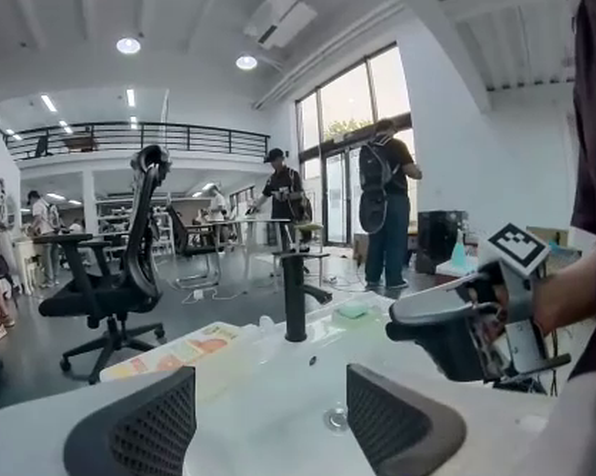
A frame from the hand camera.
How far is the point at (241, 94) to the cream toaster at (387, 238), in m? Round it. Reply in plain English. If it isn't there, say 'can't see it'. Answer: can't see it
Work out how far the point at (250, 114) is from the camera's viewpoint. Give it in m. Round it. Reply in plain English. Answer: 6.3 m, roughly.
